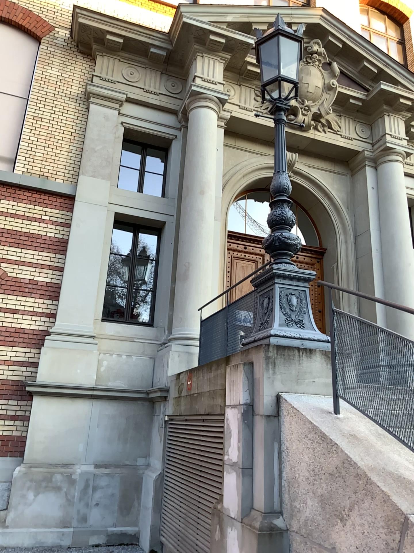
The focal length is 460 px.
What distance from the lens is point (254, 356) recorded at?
12.6ft

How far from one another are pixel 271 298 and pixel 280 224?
78 cm

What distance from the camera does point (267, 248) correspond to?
14.9 feet

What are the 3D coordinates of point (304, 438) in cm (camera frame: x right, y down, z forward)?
(69, 118, 321)

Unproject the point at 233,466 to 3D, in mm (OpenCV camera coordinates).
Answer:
(206, 1510, 3529)

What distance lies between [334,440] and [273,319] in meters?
1.36

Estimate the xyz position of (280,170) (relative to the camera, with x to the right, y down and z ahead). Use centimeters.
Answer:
(77, -103, 474)

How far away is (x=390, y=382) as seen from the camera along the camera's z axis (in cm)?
292

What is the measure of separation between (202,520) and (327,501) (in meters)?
2.11

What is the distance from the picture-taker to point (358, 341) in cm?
328

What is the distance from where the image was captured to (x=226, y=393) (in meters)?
3.91

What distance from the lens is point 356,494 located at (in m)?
2.58

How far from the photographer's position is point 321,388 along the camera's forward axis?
12.0 ft

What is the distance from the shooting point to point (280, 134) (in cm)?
478

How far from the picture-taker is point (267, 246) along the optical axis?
14.9 feet
